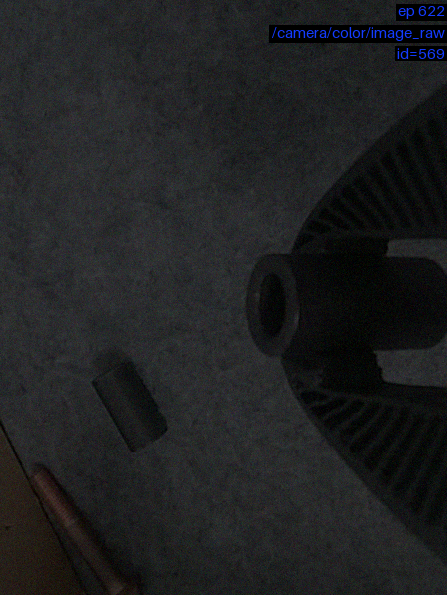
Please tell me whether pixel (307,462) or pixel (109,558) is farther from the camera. Pixel (109,558).
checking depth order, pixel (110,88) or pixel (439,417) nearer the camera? Pixel (439,417).
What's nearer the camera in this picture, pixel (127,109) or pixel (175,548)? Pixel (127,109).
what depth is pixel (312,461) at 247 millimetres.
